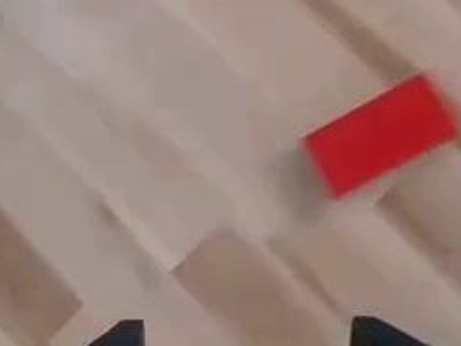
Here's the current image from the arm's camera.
is the red block near (401, 123) narrow enough for a gripper opening of 0.013 metres? Return a boolean. Answer: False
Camera stays still; the red block near (401, 123) moves. Right or left to be horizontally centred? Answer: left
